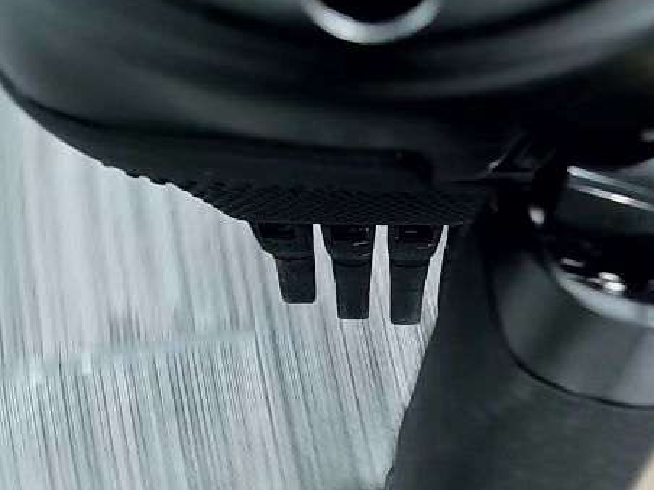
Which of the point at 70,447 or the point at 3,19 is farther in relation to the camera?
the point at 70,447

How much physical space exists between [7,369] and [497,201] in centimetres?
65.1

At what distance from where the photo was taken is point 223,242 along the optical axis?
61.9 centimetres

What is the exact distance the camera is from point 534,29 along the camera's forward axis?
0.047 m

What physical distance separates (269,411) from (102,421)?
19.3 centimetres

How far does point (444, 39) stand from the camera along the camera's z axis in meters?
0.049

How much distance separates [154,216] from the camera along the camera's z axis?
24.49 inches

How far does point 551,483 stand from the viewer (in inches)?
2.07

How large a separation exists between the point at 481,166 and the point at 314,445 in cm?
55.8

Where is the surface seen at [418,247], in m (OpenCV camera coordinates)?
(0.027, 0.001, 0.129)

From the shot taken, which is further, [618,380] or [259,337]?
[259,337]

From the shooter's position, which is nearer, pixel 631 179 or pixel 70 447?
pixel 631 179

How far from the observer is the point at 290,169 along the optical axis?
0.228ft

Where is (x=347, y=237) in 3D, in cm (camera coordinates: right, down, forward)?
(0.7, -0.2, 13.9)

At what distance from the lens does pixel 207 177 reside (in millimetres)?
75

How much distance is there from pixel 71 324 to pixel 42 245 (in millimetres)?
107

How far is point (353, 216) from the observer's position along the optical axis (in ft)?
0.303

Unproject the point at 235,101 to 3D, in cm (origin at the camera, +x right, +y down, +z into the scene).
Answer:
(-1.1, -1.7, 5.9)

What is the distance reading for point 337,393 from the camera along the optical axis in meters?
0.567

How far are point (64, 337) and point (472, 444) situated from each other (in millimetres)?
618

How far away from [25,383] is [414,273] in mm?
575
